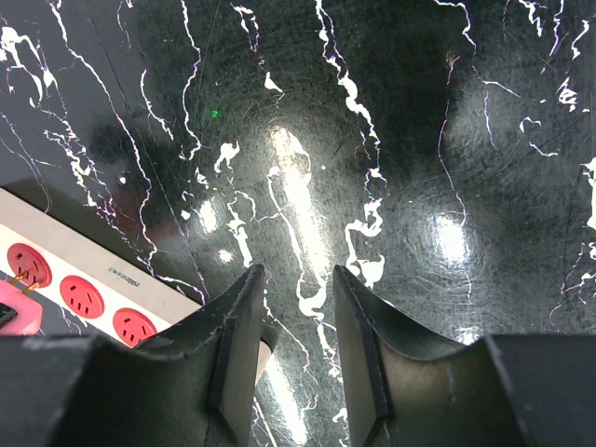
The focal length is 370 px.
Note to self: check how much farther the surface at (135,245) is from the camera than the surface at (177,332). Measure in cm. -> ~18.1 cm
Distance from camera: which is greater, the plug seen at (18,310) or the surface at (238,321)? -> the plug seen at (18,310)
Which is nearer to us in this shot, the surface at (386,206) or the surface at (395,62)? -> the surface at (395,62)
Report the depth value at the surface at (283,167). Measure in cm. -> ~20.5 cm
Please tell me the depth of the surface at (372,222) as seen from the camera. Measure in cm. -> ~20.5 cm
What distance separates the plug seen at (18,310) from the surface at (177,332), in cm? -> ~21.4 cm
